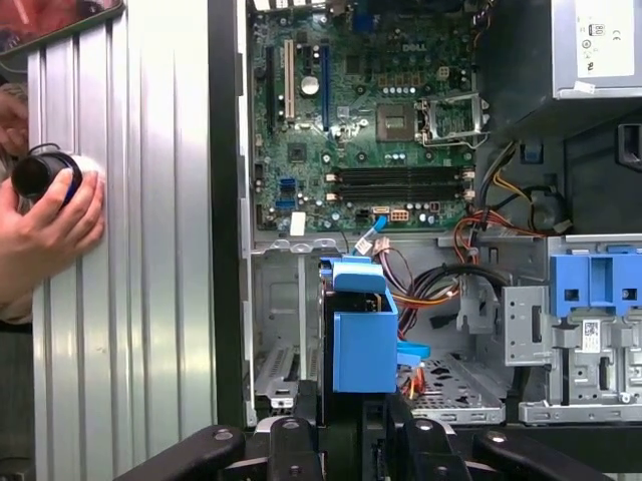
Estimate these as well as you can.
nearer of the disk at (361, 332) and the surface at (460, 88):
The disk at (361, 332)
depth of the surface at (436, 372):
40.7 centimeters
the surface at (193, 266) depth value:
46.4 centimeters
